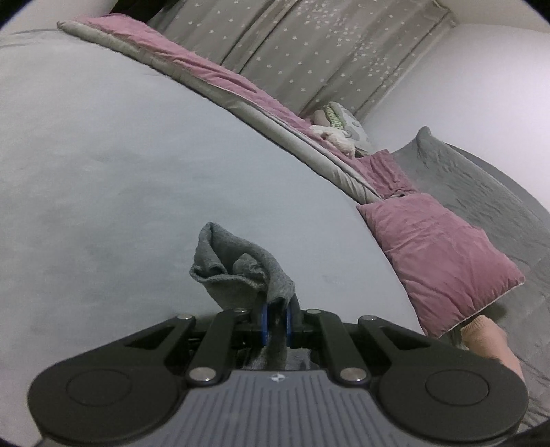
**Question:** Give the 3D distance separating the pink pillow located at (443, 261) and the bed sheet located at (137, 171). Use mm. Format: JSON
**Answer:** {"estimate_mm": 797}

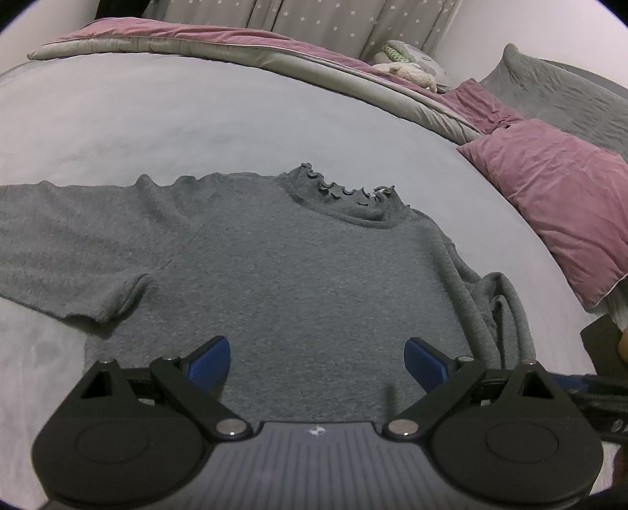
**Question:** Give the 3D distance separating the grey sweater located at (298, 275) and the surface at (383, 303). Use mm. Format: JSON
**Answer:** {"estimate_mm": 74}

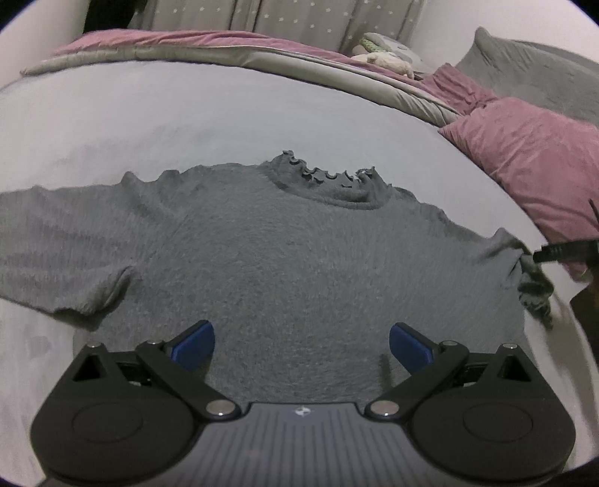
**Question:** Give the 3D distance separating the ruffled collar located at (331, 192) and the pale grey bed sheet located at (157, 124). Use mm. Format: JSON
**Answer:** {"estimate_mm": 264}

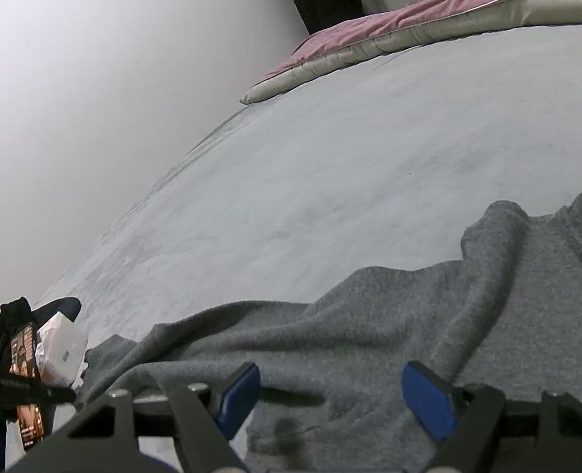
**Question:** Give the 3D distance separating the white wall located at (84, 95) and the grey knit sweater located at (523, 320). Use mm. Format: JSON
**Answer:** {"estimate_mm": 1800}

